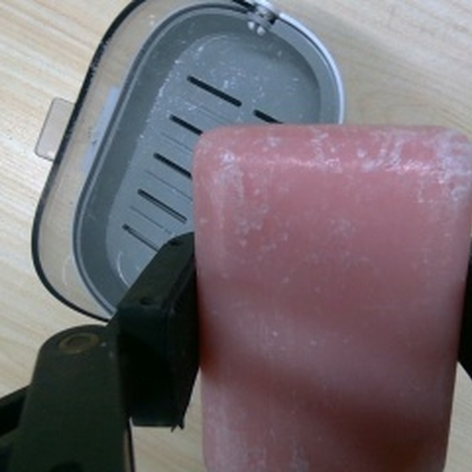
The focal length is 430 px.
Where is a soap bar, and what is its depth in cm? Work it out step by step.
Location: (335, 203)
Endpoints: (201, 298), (461, 298)
Apparent size = 461 − 201 = 260 px
Physical size ≈ 4.7 cm
Depth = focal length × physical size / apparent size = 430 × 4.7 / 260 = 7.8 cm
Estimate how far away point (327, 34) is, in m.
0.18
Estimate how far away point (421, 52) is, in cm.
18.1
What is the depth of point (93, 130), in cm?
16.8
